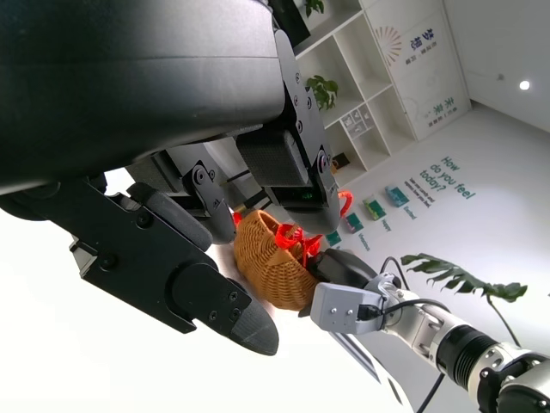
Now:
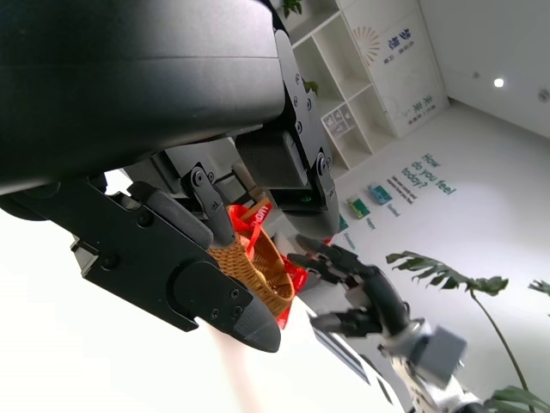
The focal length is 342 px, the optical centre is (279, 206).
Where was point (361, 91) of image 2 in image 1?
[381, 92]
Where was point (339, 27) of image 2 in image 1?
[361, 27]
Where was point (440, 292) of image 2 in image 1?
[455, 295]
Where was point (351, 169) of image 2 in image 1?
[368, 171]
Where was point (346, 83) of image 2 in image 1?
[366, 83]
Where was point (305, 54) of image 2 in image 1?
[326, 53]
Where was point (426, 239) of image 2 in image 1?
[443, 243]
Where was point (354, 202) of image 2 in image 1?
[370, 203]
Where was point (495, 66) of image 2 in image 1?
[521, 68]
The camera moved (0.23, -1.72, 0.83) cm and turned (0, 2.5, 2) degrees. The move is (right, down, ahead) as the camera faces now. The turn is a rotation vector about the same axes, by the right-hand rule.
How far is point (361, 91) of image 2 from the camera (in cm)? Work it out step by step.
Match in image 1: (381, 92)
Lens distortion: small
With the camera's turn undone = (381, 92) rotated by (0, -2.5, -2) degrees = (361, 90)
Parallax in y = 90 − 91 = -1 px, too small to triangulate
Depth ≈ 368.3 cm
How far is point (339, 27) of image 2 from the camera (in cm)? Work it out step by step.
Match in image 1: (361, 27)
Lens distortion: small
With the camera's turn undone = (361, 27) rotated by (0, -2.5, -2) degrees = (339, 26)
Parallax in y = 26 − 27 = -1 px, too small to triangulate
Depth ≈ 341.1 cm
